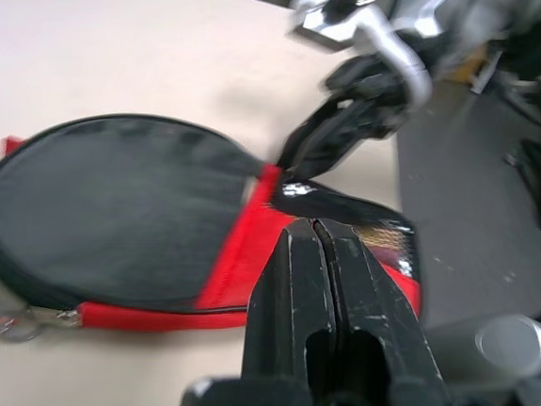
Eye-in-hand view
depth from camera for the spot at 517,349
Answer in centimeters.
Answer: 34.3 centimeters
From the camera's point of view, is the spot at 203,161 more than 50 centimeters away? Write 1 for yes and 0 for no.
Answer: 0
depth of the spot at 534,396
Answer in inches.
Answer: 2.1 inches
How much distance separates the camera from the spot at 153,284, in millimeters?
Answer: 217 millimeters
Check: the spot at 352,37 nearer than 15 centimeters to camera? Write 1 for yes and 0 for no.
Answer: 0
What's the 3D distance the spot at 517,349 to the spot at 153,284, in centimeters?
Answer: 34.2 centimeters
